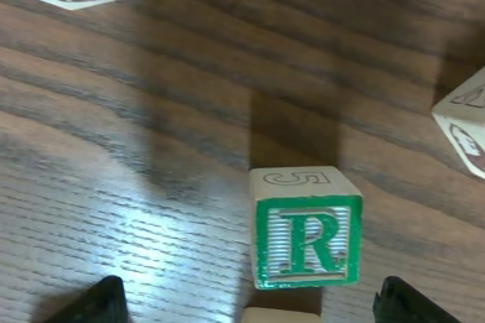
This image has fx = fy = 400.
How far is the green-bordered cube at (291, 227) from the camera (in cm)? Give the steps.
Actual span: about 3.0 cm
Opposite edges: (253, 229), (361, 225)
Span in the image = sqrt((361 - 253)^2 + (229 - 225)^2) = 108 px
Distance = focal length * actual span / span in the image = 400 * 3.0 / 108 = 11.1 cm
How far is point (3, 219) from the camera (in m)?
0.14
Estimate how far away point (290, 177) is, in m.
0.12
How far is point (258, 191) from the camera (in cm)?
11.3
